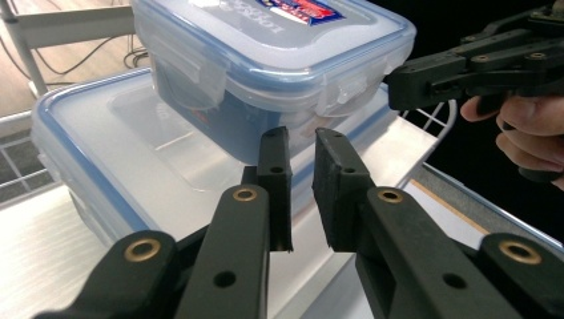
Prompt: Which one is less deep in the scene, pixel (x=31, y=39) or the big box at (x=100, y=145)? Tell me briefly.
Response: The big box at (x=100, y=145), by the look of it.

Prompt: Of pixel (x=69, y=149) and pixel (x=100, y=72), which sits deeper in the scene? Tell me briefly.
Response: Pixel (x=100, y=72) is the farther one.

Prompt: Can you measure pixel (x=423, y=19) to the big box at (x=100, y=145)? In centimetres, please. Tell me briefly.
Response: Approximately 122.1 cm.

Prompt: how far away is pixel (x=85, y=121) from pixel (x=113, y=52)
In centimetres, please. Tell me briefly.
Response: I get 203.5 cm.

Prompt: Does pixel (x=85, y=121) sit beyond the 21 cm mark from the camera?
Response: no

